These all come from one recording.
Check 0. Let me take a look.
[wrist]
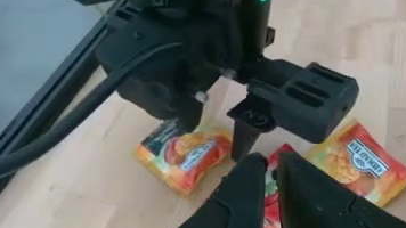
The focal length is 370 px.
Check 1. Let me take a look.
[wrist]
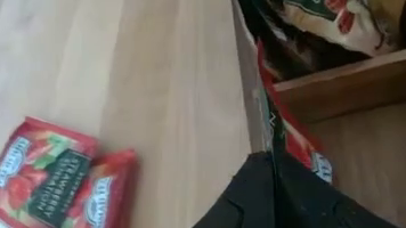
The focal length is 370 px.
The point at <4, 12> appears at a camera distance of 34.2 centimetres.
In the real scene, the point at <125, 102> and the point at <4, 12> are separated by 18.6 centimetres, point to point.
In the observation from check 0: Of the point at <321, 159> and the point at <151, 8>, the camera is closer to the point at <151, 8>.
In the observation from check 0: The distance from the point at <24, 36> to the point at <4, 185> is 216.4 centimetres.
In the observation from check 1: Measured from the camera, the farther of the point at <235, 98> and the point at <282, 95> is the point at <235, 98>.
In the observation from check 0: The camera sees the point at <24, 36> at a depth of 223.9 centimetres.
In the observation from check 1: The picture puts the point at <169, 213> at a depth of 19.5 centimetres.
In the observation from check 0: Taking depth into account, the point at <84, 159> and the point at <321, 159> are 20.0 centimetres apart.
